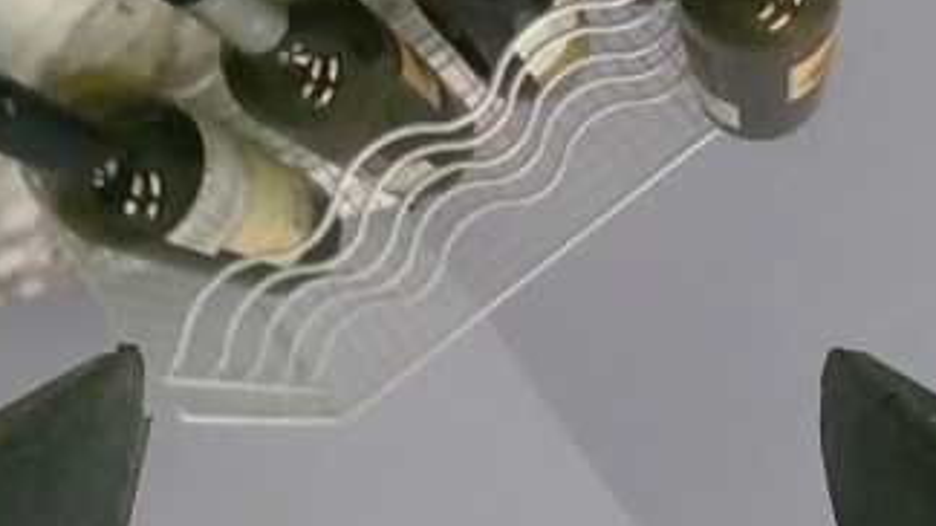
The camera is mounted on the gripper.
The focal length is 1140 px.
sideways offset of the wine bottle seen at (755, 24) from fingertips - right by 4.1 inches
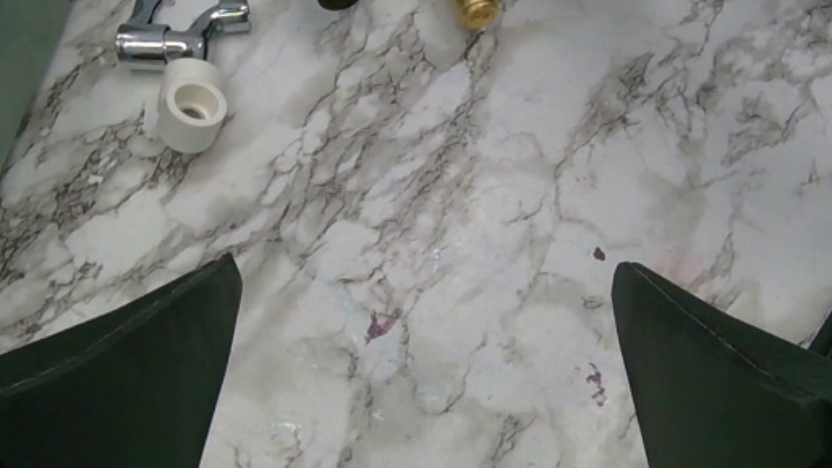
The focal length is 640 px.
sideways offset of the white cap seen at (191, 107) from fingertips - left by 5.8 inches
